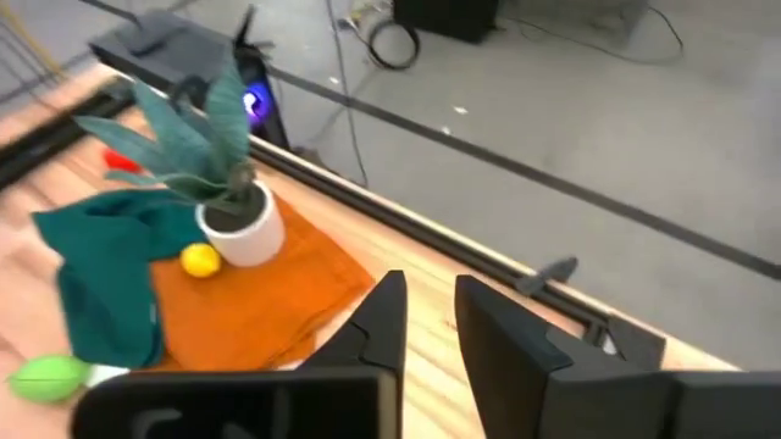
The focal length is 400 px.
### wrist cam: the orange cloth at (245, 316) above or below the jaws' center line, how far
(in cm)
down: 22.0

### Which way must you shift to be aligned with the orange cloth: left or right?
left

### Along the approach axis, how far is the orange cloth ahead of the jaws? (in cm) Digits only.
31.1

